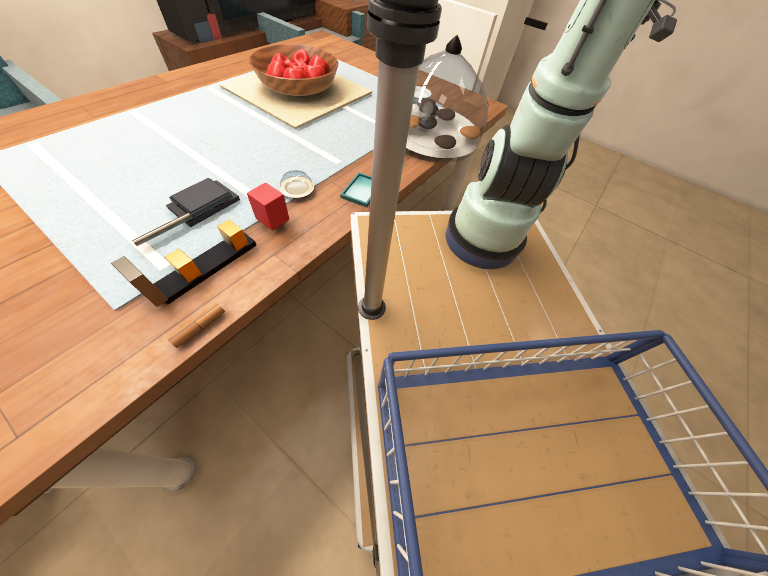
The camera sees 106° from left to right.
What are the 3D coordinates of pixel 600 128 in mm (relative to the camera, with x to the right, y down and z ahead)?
(2148, -1583, 2887)

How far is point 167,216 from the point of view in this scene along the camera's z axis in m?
0.912

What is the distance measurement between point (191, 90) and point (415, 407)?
1.740 meters

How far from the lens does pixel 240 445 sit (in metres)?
1.234

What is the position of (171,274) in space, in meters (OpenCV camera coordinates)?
(-0.571, -0.036, 0.781)

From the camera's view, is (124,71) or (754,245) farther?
(124,71)

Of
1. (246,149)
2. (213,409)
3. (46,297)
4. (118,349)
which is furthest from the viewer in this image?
(213,409)

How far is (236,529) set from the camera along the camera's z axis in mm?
1084

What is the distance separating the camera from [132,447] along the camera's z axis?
1197mm

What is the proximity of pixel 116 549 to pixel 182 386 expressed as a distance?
565mm

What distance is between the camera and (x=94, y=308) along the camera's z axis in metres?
0.730

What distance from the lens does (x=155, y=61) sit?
273.2 cm

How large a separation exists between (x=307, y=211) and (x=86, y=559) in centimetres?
142.5

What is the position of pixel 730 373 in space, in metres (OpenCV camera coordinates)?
(1.948, 0.481, 1.635)

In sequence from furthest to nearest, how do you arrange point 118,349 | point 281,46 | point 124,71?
point 124,71 → point 281,46 → point 118,349

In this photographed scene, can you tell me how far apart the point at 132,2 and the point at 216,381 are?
327.1 centimetres

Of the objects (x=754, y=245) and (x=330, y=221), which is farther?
(x=754, y=245)

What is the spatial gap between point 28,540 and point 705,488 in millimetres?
2697

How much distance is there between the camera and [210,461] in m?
1.194

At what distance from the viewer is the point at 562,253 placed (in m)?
2.050

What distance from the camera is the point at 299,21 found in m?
2.540

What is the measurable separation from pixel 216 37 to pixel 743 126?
163.83 inches

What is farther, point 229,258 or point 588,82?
point 229,258
